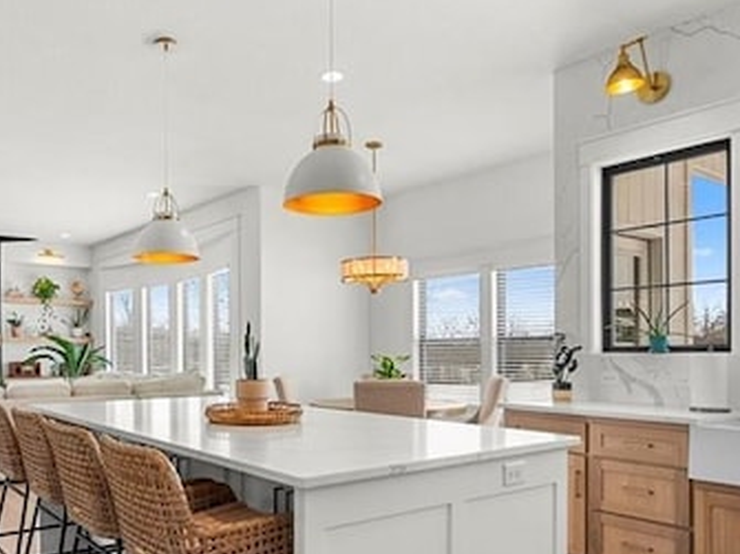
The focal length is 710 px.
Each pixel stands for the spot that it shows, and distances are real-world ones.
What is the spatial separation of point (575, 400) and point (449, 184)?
3348 millimetres

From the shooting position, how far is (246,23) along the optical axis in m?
3.66

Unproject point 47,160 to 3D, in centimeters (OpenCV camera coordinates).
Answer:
(-279, -102, 595)

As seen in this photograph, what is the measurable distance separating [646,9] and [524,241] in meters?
2.86

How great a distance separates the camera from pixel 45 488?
2699mm

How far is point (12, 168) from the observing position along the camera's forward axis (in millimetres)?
6174

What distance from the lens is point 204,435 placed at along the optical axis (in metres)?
2.39

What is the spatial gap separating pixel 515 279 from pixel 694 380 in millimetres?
2985

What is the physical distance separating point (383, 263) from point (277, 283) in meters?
1.56

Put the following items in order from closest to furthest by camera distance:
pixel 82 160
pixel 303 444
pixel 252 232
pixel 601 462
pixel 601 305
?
pixel 303 444 → pixel 601 462 → pixel 601 305 → pixel 82 160 → pixel 252 232

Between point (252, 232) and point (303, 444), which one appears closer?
point (303, 444)

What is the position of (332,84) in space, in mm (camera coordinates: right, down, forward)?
(-254, -1179, 4554)

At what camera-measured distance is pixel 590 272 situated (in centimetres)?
436

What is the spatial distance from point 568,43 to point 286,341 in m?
4.05

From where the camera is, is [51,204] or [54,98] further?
[51,204]

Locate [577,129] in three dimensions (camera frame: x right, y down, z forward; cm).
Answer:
(117, -84, 446)

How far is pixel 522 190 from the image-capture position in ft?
21.5

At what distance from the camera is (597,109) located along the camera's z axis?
4379 millimetres

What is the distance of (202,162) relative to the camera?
20.5ft

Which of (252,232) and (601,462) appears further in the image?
(252,232)

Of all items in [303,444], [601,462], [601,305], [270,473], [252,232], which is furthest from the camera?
[252,232]

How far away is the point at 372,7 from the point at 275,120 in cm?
181

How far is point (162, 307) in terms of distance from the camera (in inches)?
375
